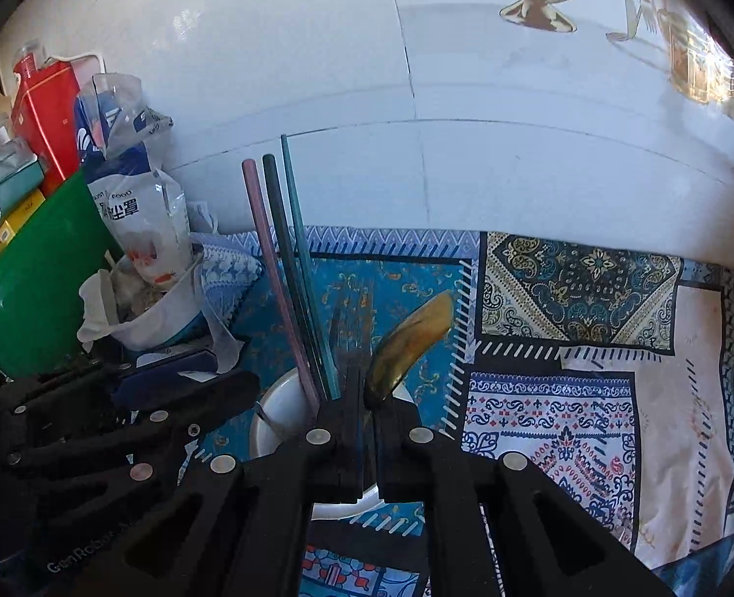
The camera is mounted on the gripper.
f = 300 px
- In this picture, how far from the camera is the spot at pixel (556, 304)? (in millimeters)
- 254 millimeters
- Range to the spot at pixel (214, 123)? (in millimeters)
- 236 millimeters
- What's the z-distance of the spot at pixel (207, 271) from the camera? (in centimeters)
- 24.0 centimeters
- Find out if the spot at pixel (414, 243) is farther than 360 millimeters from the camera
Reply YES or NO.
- NO
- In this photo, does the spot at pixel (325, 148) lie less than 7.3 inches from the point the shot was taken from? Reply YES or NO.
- NO
